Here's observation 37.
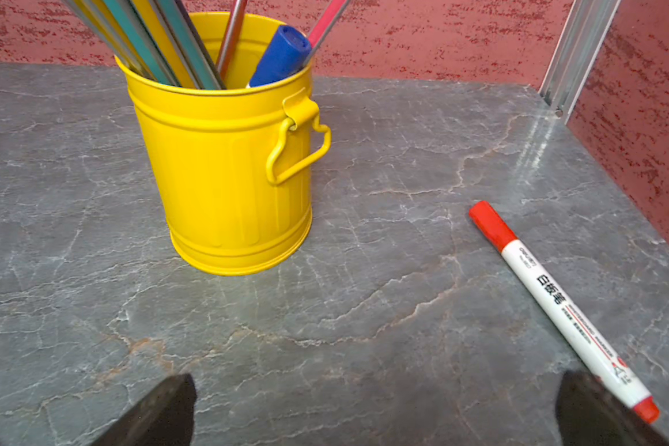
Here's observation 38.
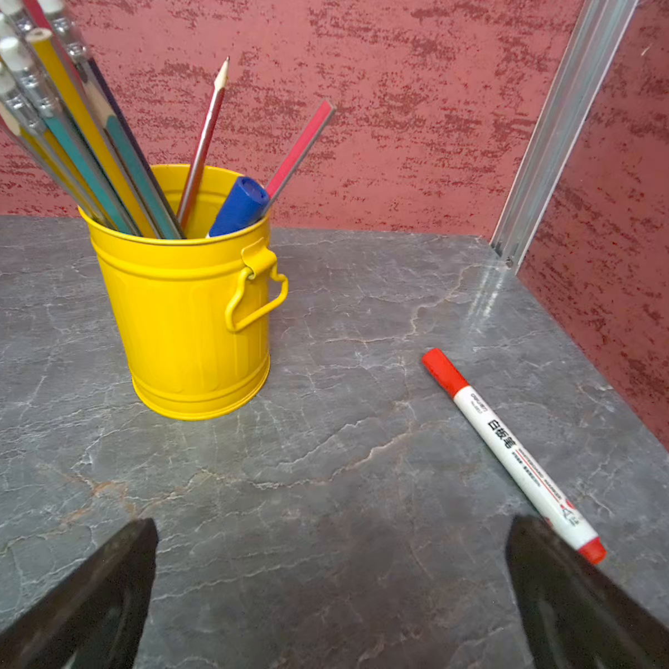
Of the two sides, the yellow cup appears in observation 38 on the left.
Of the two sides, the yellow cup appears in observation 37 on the left.
